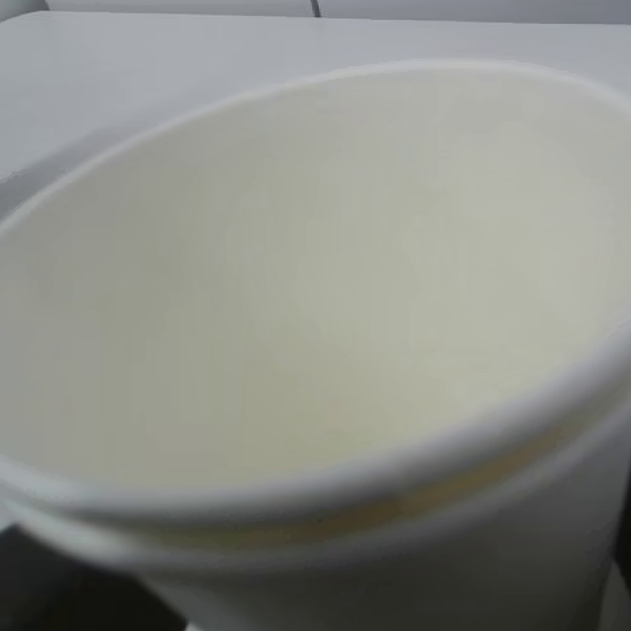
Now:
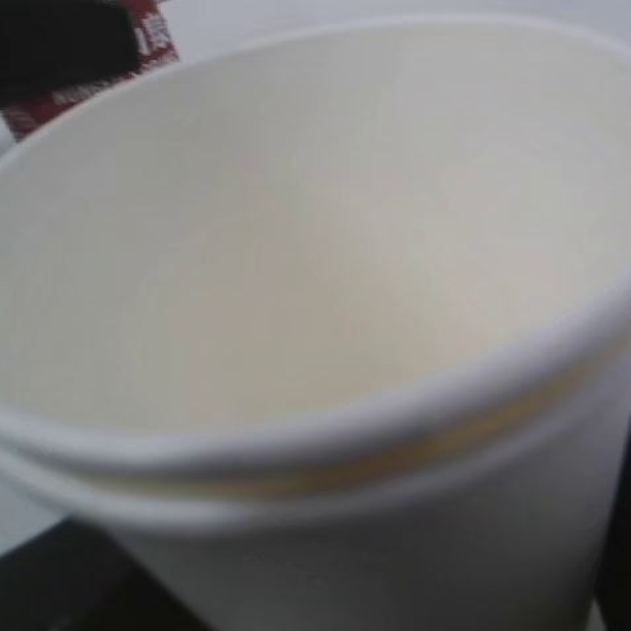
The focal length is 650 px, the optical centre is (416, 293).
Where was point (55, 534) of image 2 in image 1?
on the gripper
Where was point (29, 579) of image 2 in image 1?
on the gripper
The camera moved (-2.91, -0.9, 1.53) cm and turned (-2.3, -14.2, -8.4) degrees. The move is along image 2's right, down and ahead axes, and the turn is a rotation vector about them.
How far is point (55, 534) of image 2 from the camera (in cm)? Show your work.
Match in image 1: it moves with the camera, so can't triangulate
Estimated depth: about 7.2 cm
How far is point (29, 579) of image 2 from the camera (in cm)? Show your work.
Match in image 1: it moves with the camera, so can't triangulate
Estimated depth: about 6.5 cm
